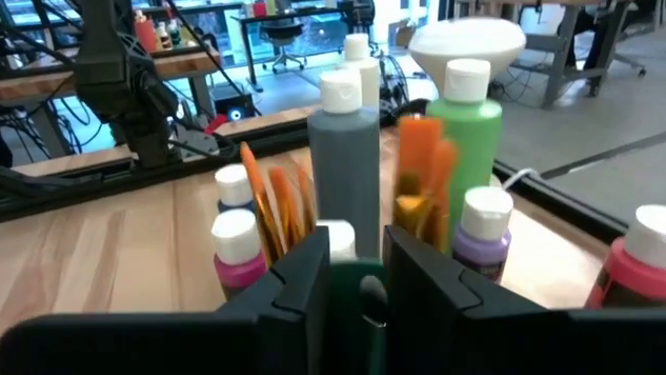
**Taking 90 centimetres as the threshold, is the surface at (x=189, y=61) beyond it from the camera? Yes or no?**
Yes

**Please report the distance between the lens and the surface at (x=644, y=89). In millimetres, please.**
3014

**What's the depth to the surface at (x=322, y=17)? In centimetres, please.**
428.9

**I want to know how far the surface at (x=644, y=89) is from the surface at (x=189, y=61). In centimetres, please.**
375.0

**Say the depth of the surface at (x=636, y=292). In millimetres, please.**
182

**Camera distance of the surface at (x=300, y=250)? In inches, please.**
3.4

